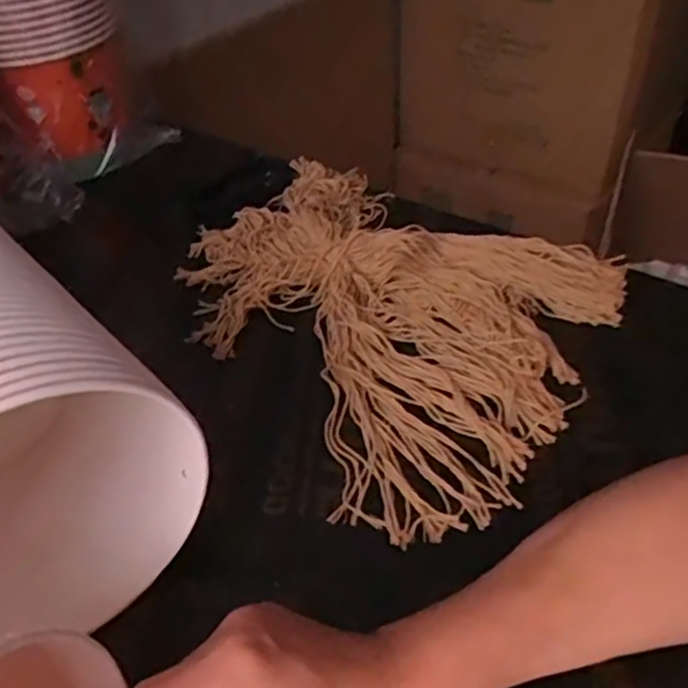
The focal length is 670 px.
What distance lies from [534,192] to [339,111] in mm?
483

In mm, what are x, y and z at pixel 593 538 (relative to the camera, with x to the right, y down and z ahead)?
(117, 92, 315)

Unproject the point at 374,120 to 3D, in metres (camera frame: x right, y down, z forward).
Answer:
(0.068, -0.492, 1.475)

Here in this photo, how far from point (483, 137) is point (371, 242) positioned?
2.928 ft

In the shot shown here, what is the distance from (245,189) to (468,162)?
852mm

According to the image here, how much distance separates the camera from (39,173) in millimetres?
654

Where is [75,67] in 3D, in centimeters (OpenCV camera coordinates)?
(-26.5, -27.3, 66.2)

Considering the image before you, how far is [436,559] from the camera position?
1.242 feet

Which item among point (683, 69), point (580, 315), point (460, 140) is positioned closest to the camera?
point (580, 315)

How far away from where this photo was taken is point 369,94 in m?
1.444

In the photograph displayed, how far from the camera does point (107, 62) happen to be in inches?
27.37

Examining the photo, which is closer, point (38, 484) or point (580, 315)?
point (38, 484)

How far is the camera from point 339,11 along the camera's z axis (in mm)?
1267

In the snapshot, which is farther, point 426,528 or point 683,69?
point 683,69

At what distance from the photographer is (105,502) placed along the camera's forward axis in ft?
1.195

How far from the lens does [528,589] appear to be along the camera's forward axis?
305 mm

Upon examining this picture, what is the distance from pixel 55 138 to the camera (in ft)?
2.270

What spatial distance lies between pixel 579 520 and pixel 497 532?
0.071m

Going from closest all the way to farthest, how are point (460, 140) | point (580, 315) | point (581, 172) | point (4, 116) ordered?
point (580, 315)
point (4, 116)
point (581, 172)
point (460, 140)

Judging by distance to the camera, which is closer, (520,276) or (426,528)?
(426,528)

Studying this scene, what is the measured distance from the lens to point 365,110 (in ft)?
4.858

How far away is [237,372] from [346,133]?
47.05 inches

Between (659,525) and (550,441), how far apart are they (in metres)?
0.125
